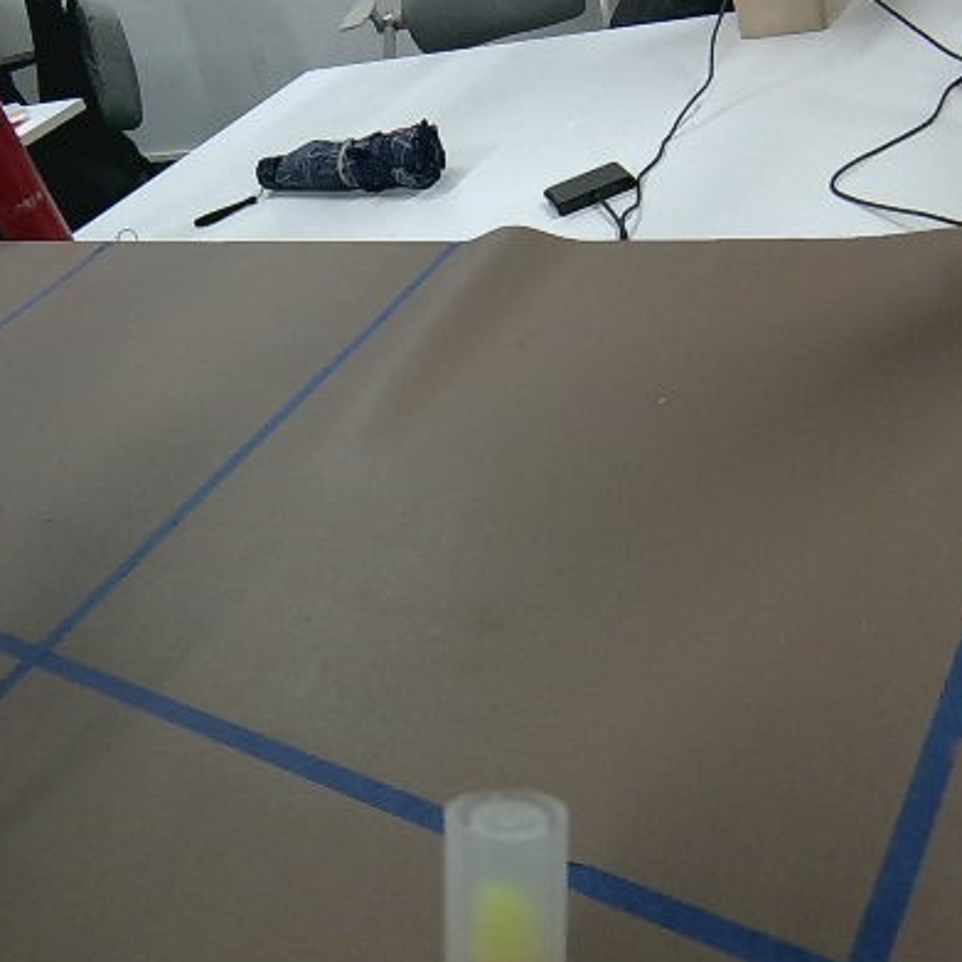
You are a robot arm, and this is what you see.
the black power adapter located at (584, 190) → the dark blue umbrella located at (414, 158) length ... 21.7 cm
